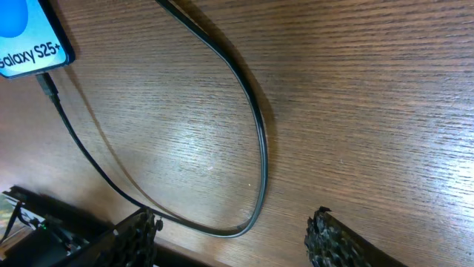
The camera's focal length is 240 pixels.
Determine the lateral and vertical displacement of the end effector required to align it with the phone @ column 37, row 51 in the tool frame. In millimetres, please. The gripper should go 160 millimetres to the left and 51 millimetres up.
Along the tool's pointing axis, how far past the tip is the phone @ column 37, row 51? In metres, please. I'd say 0.128 metres.
